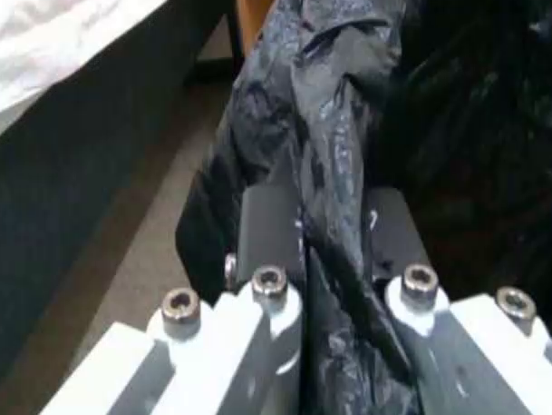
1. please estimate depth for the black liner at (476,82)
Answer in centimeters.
17.5 cm
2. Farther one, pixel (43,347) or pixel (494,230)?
pixel (43,347)
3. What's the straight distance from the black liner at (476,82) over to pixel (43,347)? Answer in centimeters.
67.3 cm
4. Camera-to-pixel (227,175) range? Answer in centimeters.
14.9 cm
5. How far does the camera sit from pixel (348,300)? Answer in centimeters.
10.0 cm
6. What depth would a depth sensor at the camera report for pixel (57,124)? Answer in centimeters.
42.1 cm
